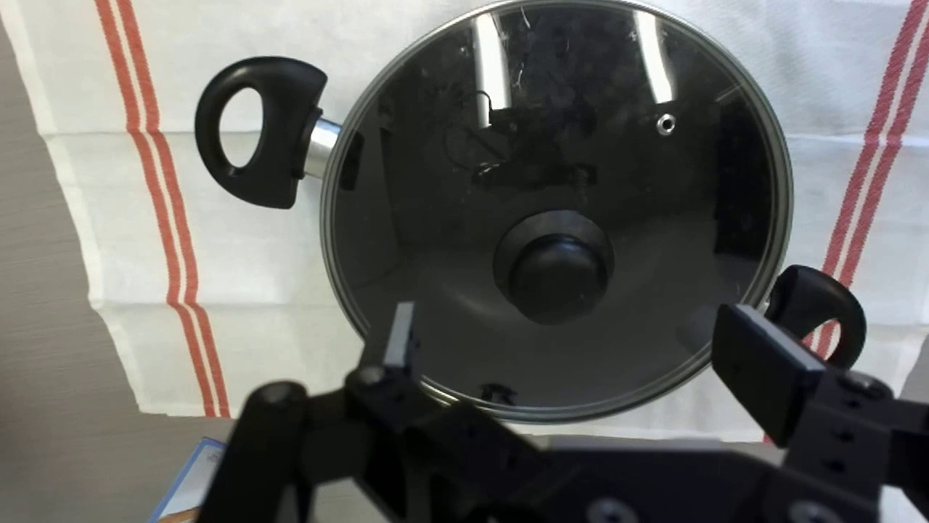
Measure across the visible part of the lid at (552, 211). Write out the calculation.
True size: about 24.6 cm
Edges: (322, 211), (790, 211)
Size in pixels = 790 - 322 = 468 px
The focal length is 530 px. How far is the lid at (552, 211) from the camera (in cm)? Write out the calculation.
Depth = focal length * true size / size in pixels = 530 * 24.6 / 468 = 27.9 cm
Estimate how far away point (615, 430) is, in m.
0.480
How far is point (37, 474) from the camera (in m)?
0.560
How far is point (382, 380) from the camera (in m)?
0.112
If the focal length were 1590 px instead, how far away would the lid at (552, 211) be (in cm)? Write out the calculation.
Depth = focal length * true size / size in pixels = 1590 * 24.6 / 468 = 83.6 cm
